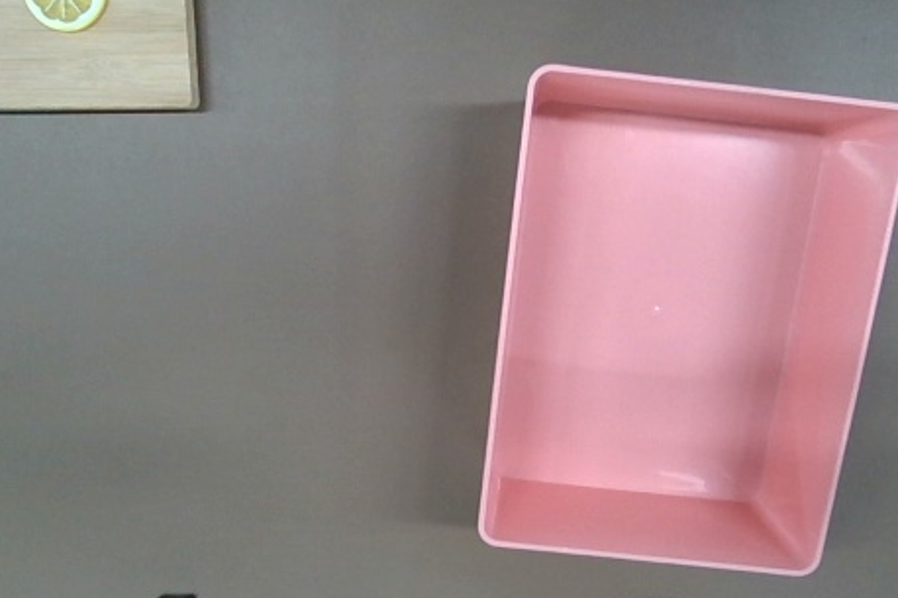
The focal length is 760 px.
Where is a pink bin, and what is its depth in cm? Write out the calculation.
Location: (702, 226)
Opposite edges: (505, 303), (865, 343)
Size in pixels = √((865 - 505)² + (343 - 303)²) = 362 px
Physical size ≈ 25.6 cm
Depth = focal length · physical size / size in pixels = 760 · 25.6 / 362 = 53.7 cm
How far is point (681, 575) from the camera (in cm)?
64.1
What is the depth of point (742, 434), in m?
0.614
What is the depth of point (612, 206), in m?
0.580
